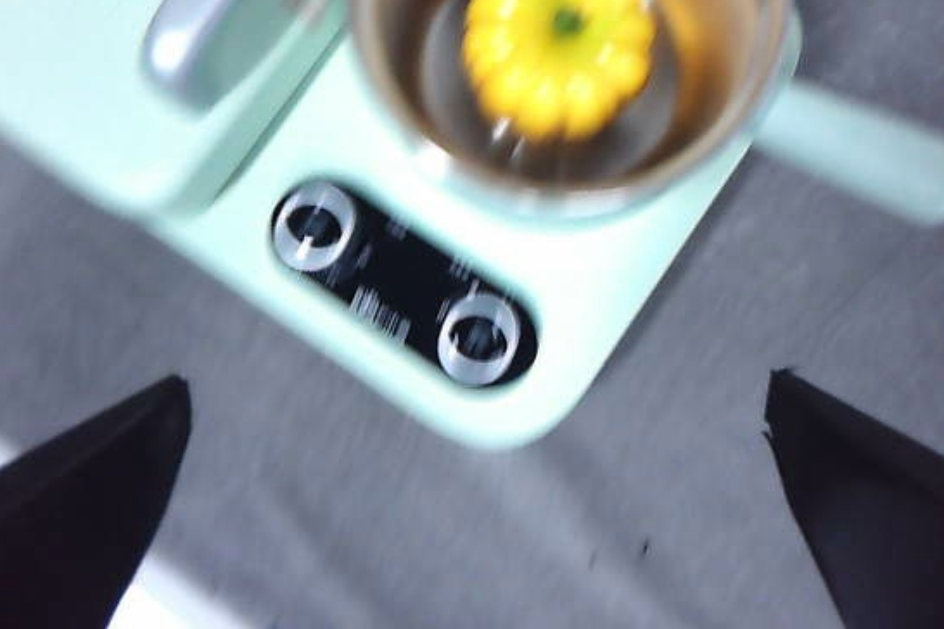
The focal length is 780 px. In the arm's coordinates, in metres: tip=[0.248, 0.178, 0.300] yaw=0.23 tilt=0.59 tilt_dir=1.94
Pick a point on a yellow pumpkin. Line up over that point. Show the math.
Yellow pumpkin: pixel (561, 38)
Going straight down, the gripper lands at: (521, 388)
Error right in the image ≈ 0.017 m
Error up in the image ≈ 0.133 m
Image right, in the arm's axes = (cos(yaw), sin(yaw)) = (cos(0.23), sin(0.23)) = (0.974, 0.228)
Image up, in the arm's axes = (-sin(yaw), cos(yaw)) = (-0.228, 0.974)
Move = error right × image right + error up × image up = 0.017 × (0.974, 0.228) + 0.133 × (-0.228, 0.974) = (-0.014, 0.133) m
Goal = tip + move = (0.248, 0.178) + (-0.014, 0.133) = (0.234, 0.311) m
Distance to move = √((-0.014)² + 0.133²) = 0.134 m
Lined up before the move (within 0.02 m)? 0.134 ≥ 0.02, so no
